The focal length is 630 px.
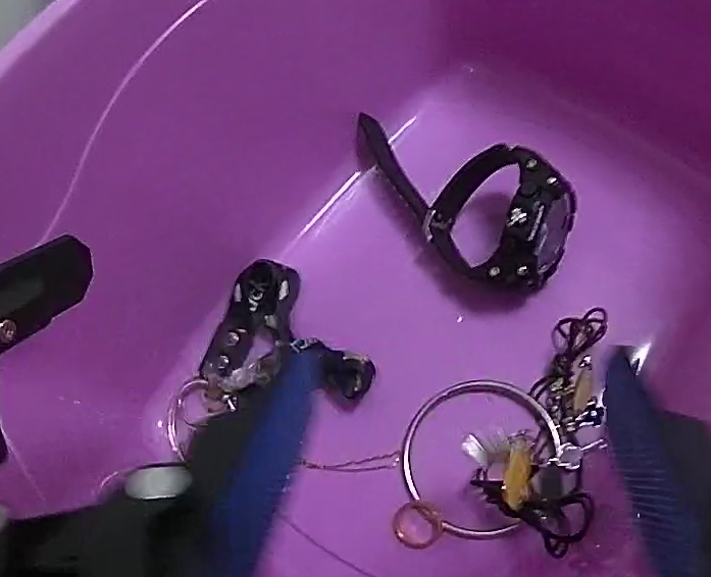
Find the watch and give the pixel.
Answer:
(504, 227)

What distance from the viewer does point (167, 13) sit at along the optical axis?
21.9 cm

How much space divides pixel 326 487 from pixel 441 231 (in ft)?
0.452

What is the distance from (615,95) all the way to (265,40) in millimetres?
188

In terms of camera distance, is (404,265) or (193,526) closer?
(193,526)

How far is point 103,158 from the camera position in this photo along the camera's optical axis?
0.765 feet

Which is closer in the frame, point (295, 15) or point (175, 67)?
point (175, 67)

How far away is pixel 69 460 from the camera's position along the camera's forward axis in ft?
0.796

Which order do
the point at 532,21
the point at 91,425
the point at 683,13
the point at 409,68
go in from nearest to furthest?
the point at 683,13, the point at 91,425, the point at 532,21, the point at 409,68

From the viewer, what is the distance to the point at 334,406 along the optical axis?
30.3cm

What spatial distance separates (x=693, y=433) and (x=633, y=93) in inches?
10.32

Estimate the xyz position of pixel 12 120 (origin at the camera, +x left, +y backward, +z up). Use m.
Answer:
(0.125, -0.194, 0.055)

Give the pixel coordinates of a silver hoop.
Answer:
(473, 462)

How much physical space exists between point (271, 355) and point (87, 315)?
94 mm

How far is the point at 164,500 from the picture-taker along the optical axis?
0.080m

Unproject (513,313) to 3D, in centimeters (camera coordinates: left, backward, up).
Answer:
(-7.6, -29.7, -1.3)

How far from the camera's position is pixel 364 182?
0.349 m

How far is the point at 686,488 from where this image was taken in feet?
0.247

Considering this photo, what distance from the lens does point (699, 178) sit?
296mm
